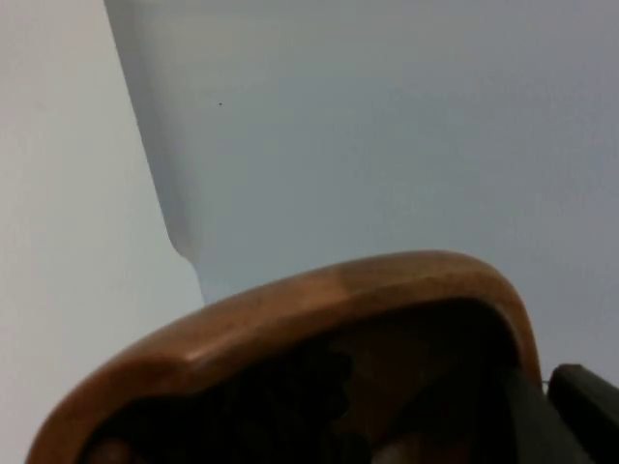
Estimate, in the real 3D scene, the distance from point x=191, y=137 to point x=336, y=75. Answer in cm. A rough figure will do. Approximately 17 cm.
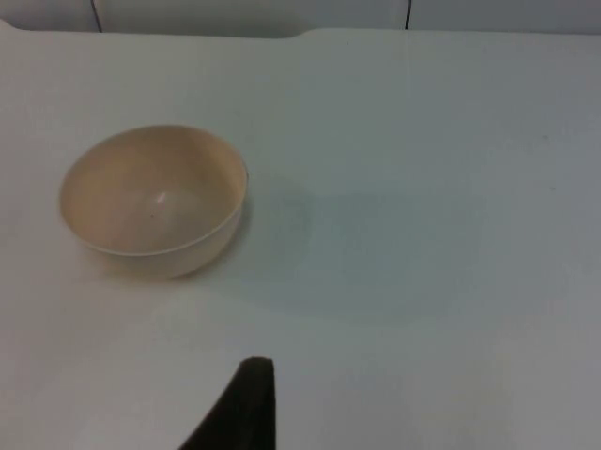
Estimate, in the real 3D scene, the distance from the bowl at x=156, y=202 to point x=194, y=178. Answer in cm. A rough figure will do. Approximately 4 cm.
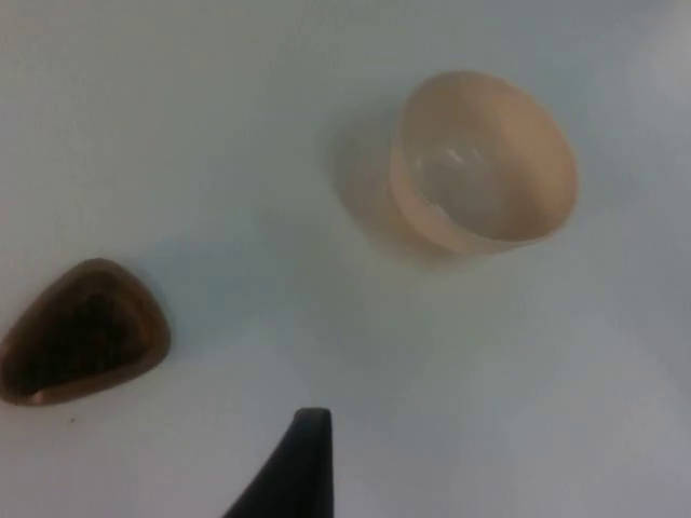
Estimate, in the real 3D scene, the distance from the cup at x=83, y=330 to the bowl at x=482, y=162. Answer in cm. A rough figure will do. Approximately 33 cm.
